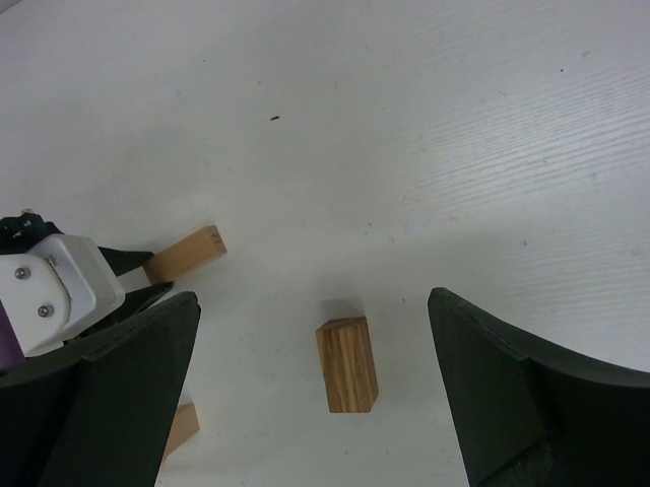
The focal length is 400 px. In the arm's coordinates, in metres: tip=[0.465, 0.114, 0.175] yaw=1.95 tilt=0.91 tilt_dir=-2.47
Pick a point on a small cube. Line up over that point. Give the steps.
Small cube: at (343, 339)
Going straight down, the gripper lands at: (391, 268)
Offset right in the picture ≈ -0.027 m
Offset up in the picture ≈ -0.046 m
Picture right, in the arm's axes = (cos(yaw), sin(yaw)) = (cos(1.95), sin(1.95)) = (-0.370, 0.929)
Picture up, in the arm's axes = (-sin(yaw), cos(yaw)) = (-0.929, -0.370)
Move = offset right · picture right + offset up · picture up = -0.027 · (-0.370, 0.929) + (-0.046) · (-0.929, -0.370) = (0.053, -0.008) m
Goal = tip + move = (0.465, 0.114) + (0.053, -0.008) = (0.518, 0.106) m
Length of the move = √(0.053² + (-0.008)²) = 0.054 m
Lined up already (within 0.02 m)? 0.054 ≥ 0.02, so no
